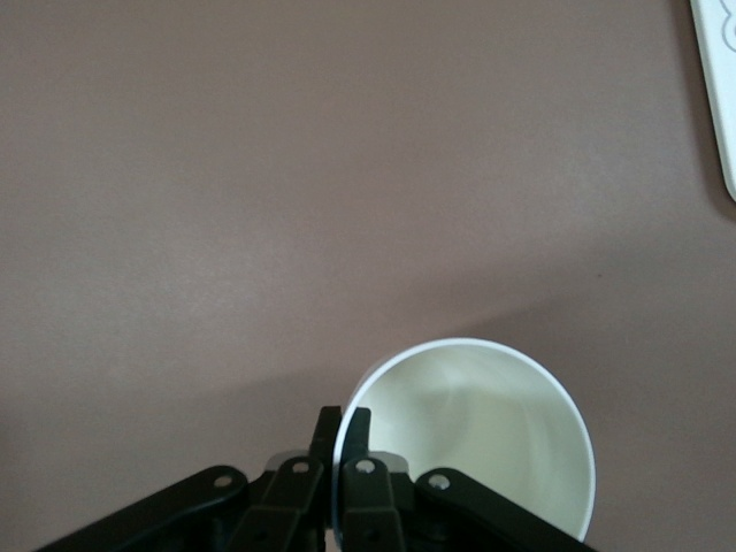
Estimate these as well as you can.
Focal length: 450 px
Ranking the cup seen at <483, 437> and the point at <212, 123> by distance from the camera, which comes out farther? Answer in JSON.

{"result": "point at <212, 123>"}

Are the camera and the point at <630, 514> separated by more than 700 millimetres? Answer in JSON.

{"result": false}

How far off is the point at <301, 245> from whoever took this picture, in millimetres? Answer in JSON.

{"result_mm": 305}

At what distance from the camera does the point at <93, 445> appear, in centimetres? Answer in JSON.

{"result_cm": 30.3}

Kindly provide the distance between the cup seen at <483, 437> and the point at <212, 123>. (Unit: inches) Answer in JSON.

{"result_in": 10.3}

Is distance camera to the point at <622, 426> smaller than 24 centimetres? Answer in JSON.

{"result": false}

